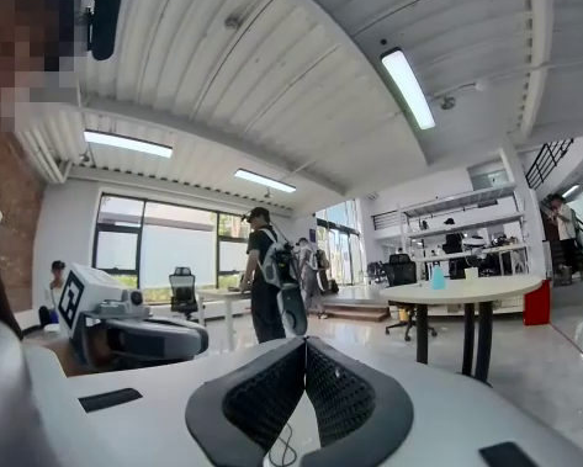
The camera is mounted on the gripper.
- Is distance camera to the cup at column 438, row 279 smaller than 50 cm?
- No.
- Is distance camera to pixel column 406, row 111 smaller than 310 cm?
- Yes.
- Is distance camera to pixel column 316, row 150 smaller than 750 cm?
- Yes.
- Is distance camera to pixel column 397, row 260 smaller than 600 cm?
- Yes.
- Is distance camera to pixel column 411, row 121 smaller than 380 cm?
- Yes.
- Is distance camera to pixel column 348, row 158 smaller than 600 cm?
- Yes.
